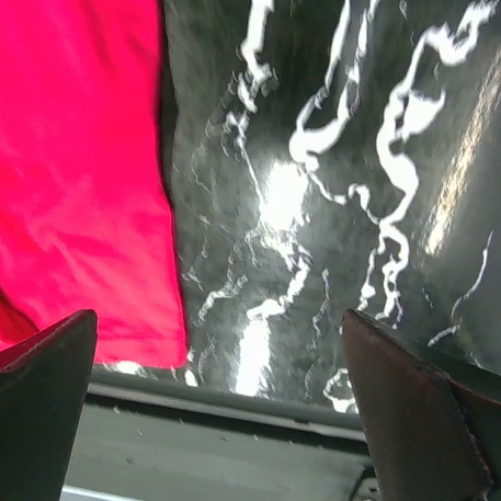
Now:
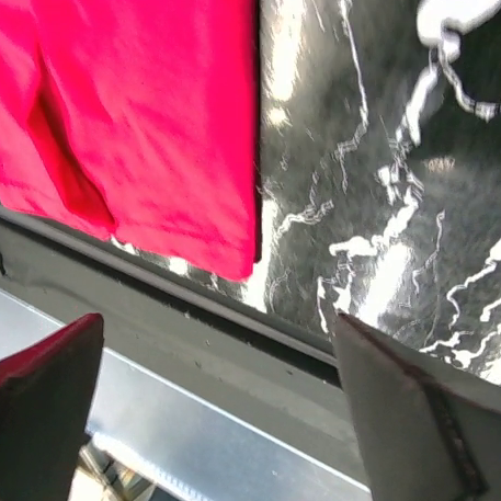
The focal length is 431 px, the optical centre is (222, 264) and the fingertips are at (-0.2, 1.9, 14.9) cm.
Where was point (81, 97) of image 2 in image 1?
[15, 238]
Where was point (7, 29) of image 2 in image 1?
out of view
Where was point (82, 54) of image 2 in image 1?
[17, 203]
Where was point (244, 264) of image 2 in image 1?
[179, 350]
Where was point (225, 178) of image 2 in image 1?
[153, 280]
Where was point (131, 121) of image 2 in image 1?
[62, 250]
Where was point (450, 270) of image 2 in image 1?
[338, 311]
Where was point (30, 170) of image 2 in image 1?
out of view
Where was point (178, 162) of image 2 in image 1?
[108, 277]
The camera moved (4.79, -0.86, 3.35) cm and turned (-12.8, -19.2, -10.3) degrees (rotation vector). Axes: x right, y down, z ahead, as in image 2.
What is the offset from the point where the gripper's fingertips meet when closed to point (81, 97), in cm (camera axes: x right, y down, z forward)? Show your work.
Match in image 1: (15, 238)
Lens distortion: small
With the camera's turn undone = (15, 238) rotated by (12.8, 19.2, 10.3) degrees = (184, 122)
Disparity in x = 184 - 81 = 103 px
Pixels from centre = 184 - 222 = -38 px
Depth = (focal length × move right - pixels from centre × move ahead) / disparity = (431 × 4.79 - (-38) × 3.35) / 103 = (2064.49 - (-127.3)) / 103 = 2191.79 / 103 = 21.3 cm
Right of the camera ≈ -7.0 cm
Down from the camera ≈ -8.4 cm
From the fingertips = (right, down, depth) - fingertips = (-7.0, -8.4, 21.3) - (-0.2, 1.9, 14.9) = (-6.8, -10.3, 6.4) cm
Between the fingers? no
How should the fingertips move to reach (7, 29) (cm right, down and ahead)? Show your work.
Match in image 1: out of view, so can't triangulate
Depth by eye ≈ 21.2 cm
Right of the camera ≈ -10.8 cm
Down from the camera ≈ -11.8 cm
From the fingertips = (right, down, depth) - fingertips = (-10.8, -11.8, 21.2) - (-0.2, 1.9, 14.9) = (-10.6, -13.7, 6.3) cm
Between the fingers? no
